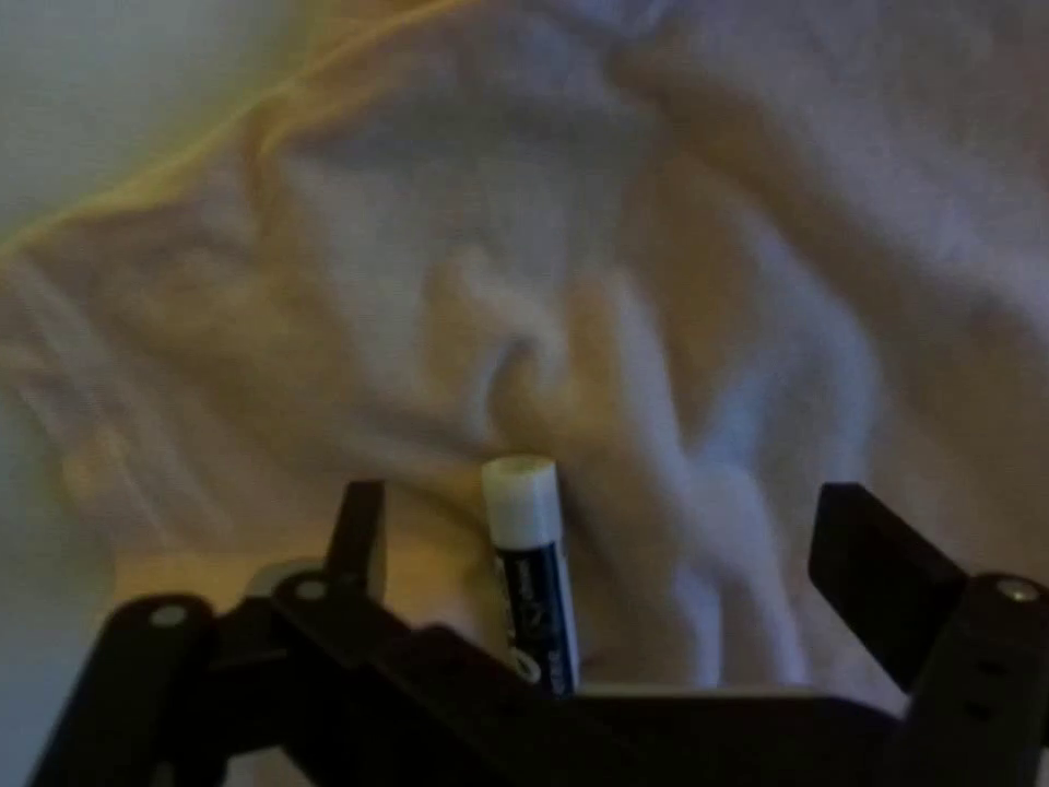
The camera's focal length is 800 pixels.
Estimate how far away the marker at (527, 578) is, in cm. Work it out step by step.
Real size ≈ 1.8 cm
Opposite edges: (503, 581), (568, 573)
Apparent size = √((568 − 503)² + (581 − 573)²) = 65 px
Distance = focal length × real size / apparent size = 800 × 1.8 / 65 = 22.2 cm
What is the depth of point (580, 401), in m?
0.203
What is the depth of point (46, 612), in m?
0.263
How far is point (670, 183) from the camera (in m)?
0.190
